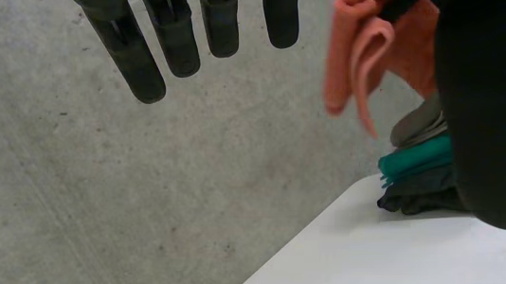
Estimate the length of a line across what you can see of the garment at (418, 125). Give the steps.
Physical size ≈ 5.4 cm
Edge pixels: (412, 112), (426, 140)
Apparent size = √((426 − 412)² + (140 − 112)²) = 31 px
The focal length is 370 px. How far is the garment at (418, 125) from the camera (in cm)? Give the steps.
Depth = focal length × physical size / apparent size = 370 × 5.4 / 31 = 64.5 cm
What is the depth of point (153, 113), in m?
0.692
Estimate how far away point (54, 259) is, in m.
0.551
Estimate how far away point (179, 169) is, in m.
0.705
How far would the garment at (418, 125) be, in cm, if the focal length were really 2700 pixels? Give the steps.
Depth = focal length × physical size / apparent size = 2700 × 5.4 / 31 = 470.3 cm
